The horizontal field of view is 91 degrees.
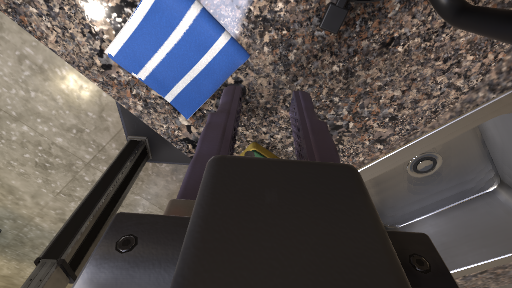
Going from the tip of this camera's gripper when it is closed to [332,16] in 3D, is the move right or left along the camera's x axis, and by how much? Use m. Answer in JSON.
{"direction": "right", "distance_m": 0.084}

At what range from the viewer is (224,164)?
0.159 ft

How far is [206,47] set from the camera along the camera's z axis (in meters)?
0.361

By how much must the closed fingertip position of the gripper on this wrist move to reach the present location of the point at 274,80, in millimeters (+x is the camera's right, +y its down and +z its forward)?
(22, -69, 224)

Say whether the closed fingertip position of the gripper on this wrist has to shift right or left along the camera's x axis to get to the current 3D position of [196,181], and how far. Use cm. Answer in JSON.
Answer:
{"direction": "left", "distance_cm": 2.8}

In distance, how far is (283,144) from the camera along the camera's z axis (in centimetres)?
46.1

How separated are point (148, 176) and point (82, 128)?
0.503 meters

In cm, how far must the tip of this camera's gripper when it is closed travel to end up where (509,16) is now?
20.7

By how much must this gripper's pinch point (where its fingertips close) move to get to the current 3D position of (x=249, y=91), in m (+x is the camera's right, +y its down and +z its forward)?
(-0.017, -0.055, 0.236)

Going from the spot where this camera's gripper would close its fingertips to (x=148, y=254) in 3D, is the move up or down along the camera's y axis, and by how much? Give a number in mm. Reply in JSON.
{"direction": "down", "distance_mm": 53}

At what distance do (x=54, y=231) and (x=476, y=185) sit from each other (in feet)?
9.485

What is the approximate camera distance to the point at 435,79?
0.382m

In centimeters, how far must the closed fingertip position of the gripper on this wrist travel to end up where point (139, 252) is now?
12.7

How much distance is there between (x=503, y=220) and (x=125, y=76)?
97.5 cm

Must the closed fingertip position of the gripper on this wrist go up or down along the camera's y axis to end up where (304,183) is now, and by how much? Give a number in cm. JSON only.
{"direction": "down", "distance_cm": 3.6}

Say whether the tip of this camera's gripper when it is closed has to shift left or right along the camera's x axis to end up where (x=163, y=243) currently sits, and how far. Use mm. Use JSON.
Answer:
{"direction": "left", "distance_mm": 28}

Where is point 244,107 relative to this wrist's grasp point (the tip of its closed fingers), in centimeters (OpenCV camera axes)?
(-2.6, -3.2, 25.3)

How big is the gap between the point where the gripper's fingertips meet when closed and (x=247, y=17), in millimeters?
225

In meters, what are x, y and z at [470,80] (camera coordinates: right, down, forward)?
(0.324, -0.096, 0.381)

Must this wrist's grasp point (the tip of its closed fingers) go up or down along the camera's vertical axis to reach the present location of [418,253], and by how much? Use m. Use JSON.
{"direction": "down", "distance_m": 0.055}
